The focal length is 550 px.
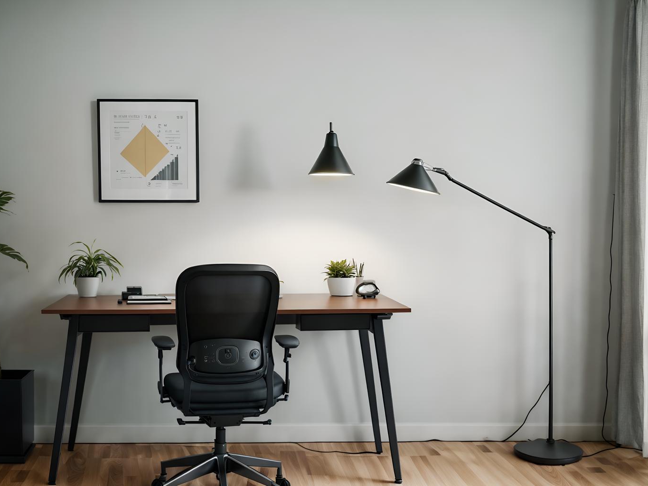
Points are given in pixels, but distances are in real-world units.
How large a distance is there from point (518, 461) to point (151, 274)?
7.28ft

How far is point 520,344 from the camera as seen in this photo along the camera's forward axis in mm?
3179

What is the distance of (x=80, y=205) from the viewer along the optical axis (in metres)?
3.07

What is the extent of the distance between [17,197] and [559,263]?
309 cm

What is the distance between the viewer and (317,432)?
3.10 meters

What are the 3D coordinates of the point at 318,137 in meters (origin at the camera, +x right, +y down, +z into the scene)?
(-0.03, -0.60, 3.13)

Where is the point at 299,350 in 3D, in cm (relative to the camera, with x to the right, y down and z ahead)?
(-14, 62, 313)

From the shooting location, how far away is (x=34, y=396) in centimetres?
306

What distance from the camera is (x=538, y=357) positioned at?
3.19 metres

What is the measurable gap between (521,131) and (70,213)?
2.61m

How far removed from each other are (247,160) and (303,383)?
1310 millimetres

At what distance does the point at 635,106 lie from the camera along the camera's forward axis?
2.98 meters

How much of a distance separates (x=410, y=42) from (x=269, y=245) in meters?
1.42

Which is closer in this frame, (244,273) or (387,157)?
(244,273)

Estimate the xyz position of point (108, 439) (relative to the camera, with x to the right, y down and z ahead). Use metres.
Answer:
(-1.19, 1.09, 3.04)

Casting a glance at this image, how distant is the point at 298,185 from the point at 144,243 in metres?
0.93

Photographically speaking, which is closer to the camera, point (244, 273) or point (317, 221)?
point (244, 273)

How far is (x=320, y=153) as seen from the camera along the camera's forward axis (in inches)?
119

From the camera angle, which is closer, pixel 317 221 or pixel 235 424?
pixel 235 424

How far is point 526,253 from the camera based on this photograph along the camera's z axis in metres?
3.18

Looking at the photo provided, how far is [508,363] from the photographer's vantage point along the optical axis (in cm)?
318
